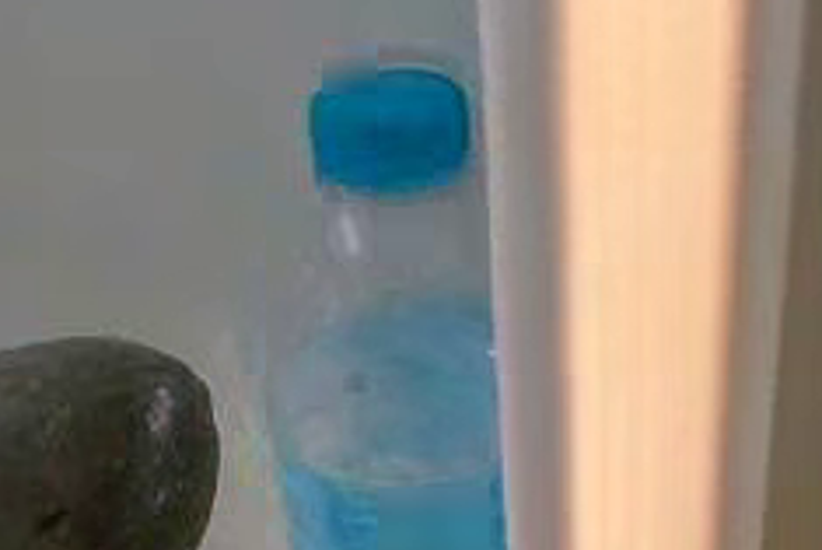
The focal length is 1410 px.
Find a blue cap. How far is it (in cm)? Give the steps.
Pixel: (386, 124)
Opposite edges: (388, 68), (388, 194)
Size in the image = 194 - 68 = 126 px
Real size: about 2.4 cm
Distance = focal length * real size / size in the image = 1410 * 2.4 / 126 = 26.9 cm
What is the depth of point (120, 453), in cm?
8.8
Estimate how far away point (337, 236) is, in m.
0.263
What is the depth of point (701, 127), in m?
0.235
